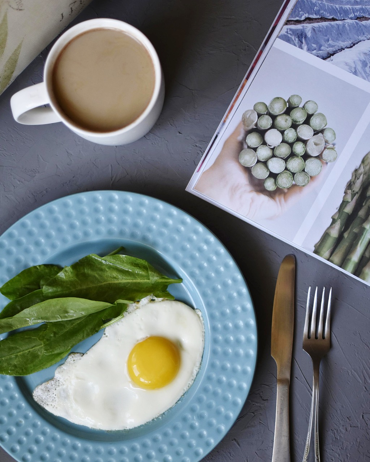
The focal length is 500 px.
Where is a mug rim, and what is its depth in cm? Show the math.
Pixel: (81, 30)
Endpoints: (87, 20), (119, 134)
Span in pixels = sqrt((119 - 87)^2 + (134 - 20)^2) = 118 px
Real span: about 8.4 cm
Distance = focal length * real span / span in pixels = 500 * 8.4 / 118 = 35.6 cm
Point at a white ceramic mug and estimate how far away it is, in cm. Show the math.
Pixel: (53, 112)
Endpoints: (10, 101), (163, 83)
Span in pixels = sqrt((163 - 10)^2 + (101 - 83)^2) = 154 px
Real span: about 11.0 cm
Distance = focal length * real span / span in pixels = 500 * 11.0 / 154 = 35.7 cm
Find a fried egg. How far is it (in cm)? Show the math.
Pixel: (129, 369)
Endpoints: (55, 415), (202, 323)
Span in pixels = sqrt((202 - 55)^2 + (415 - 323)^2) = 173 px
Real span: about 14.5 cm
Distance = focal length * real span / span in pixels = 500 * 14.5 / 173 = 41.9 cm
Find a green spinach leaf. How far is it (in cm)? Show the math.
Pixel: (109, 280)
Endpoints: (44, 285), (181, 280)
Span in pixels = sqrt((181 - 44)^2 + (285 - 280)^2) = 137 px
Real span: about 11.0 cm
Distance = focal length * real span / span in pixels = 500 * 11.0 / 137 = 40.1 cm
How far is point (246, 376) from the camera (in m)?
0.40
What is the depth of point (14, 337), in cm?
40.2
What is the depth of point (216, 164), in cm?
42.4
